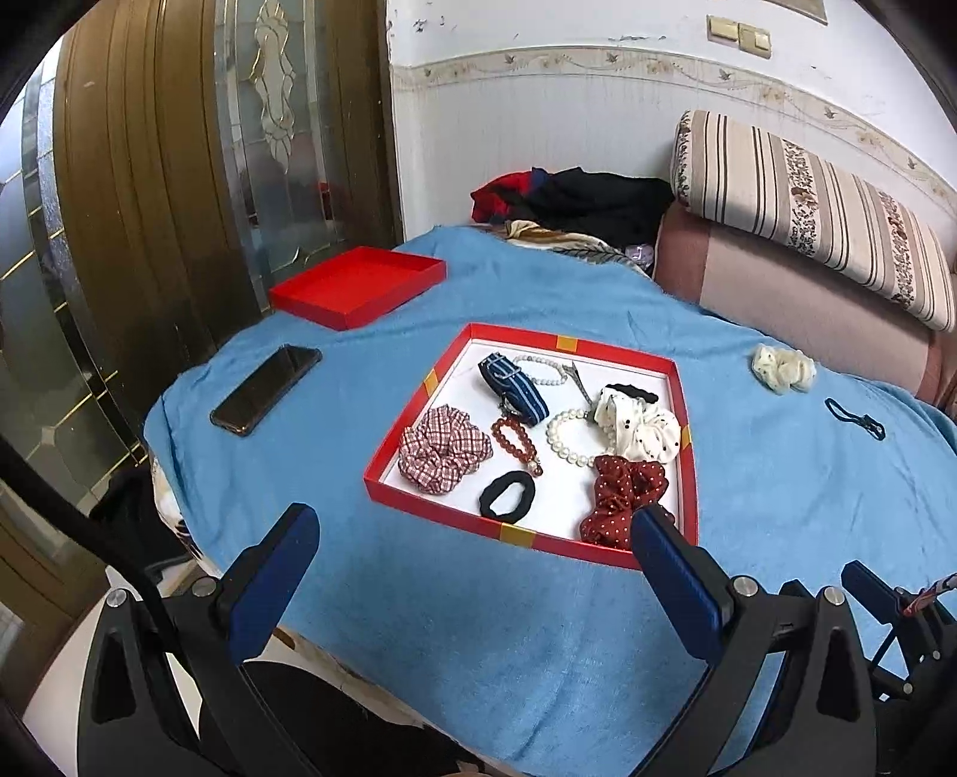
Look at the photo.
Suppose a lens blur is added that grows stronger with distance from the camera. Which of the red box lid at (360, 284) or the checked red-and-white scrunchie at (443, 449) would be less blurred? the checked red-and-white scrunchie
If the gripper traveled in a straight line from the camera to each object, which trip would be shorter, the checked red-and-white scrunchie or the red box lid? the checked red-and-white scrunchie
